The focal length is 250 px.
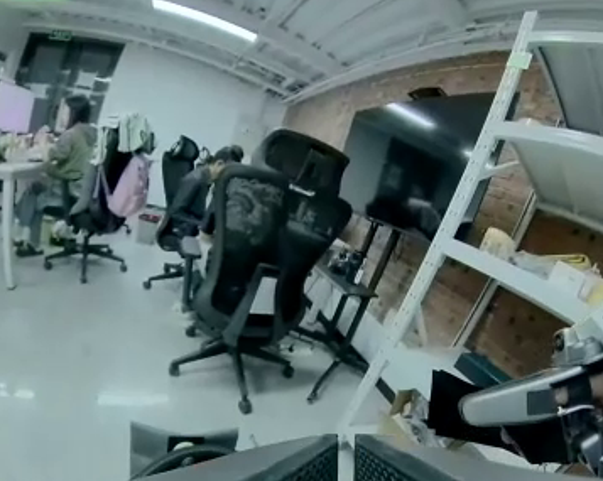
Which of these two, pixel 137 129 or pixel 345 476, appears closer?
pixel 345 476

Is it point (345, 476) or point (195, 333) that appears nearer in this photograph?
point (345, 476)

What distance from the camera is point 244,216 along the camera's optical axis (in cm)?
93.0

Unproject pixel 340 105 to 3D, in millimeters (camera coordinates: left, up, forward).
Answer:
(-431, 1695, 3147)

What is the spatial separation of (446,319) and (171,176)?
81.96 inches

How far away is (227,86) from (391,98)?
131.71 inches

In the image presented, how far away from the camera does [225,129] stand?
4.663m

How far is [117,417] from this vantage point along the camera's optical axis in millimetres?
792

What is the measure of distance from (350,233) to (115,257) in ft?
6.607

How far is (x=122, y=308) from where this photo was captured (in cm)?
155.4

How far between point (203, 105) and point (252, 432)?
4.950 meters

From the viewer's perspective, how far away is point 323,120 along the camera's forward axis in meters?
3.422

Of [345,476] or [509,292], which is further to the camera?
[509,292]

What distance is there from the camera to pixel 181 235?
6.079 feet

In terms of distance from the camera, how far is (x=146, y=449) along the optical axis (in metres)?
0.450

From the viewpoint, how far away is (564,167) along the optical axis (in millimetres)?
598

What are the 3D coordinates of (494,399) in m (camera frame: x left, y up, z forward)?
(-0.145, -0.114, 0.133)

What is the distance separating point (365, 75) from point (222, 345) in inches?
122.73

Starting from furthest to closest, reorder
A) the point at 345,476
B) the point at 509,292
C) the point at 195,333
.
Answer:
the point at 195,333 → the point at 509,292 → the point at 345,476

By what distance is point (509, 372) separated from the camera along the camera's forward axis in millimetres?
879

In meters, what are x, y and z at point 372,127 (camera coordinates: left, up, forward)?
(-0.442, 0.767, 1.669)

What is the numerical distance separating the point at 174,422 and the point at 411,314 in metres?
1.067

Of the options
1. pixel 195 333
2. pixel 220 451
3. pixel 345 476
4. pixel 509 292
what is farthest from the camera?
pixel 195 333
